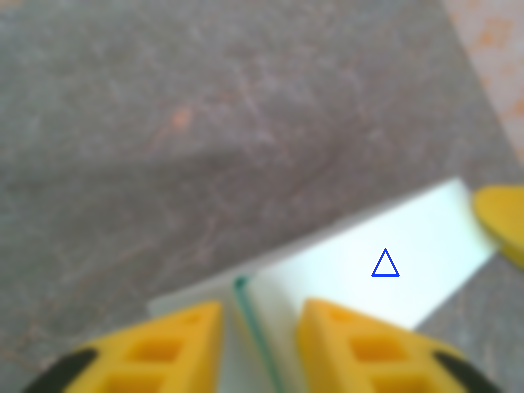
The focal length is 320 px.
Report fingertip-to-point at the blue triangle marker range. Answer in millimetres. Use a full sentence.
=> The fingertips are 55 millimeters from the point at the blue triangle marker.
